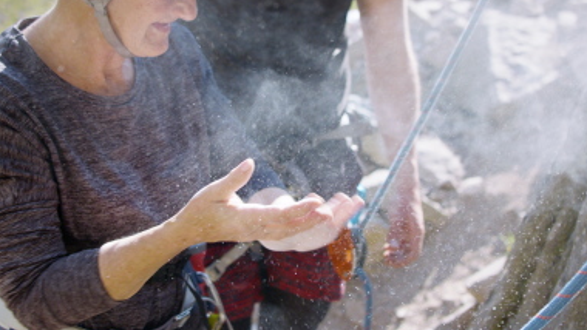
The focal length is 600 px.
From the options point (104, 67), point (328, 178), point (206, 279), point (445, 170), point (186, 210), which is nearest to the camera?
point (186, 210)

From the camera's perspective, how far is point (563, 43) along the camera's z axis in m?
6.64

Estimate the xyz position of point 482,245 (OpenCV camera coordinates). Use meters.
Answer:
(1.43, 0.61, 4.54)

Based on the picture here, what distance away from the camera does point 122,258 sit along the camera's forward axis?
157cm

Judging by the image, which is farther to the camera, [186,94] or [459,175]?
[459,175]

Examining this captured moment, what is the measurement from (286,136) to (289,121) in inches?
3.0

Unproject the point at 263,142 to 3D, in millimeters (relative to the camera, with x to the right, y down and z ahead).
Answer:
(-144, -109, 2894)

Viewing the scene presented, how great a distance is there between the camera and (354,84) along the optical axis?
651cm

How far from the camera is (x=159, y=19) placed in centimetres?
180

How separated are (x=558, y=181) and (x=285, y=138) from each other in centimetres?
127

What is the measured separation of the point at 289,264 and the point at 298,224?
1.05 meters

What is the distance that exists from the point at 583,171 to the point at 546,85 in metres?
3.33

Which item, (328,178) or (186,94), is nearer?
(186,94)

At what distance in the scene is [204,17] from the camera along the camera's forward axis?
274 cm

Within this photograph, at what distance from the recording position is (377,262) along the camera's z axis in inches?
178

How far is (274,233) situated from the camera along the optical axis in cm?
165

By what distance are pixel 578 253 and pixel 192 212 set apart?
60.1 inches

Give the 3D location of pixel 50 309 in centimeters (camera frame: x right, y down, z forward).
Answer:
(-62, 37, 158)

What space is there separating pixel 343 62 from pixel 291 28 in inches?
12.7

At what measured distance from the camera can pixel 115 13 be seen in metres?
1.77

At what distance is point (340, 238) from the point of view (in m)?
2.50

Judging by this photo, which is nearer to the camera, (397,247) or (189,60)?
(189,60)

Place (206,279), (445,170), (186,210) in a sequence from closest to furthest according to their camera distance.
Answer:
(186,210), (206,279), (445,170)
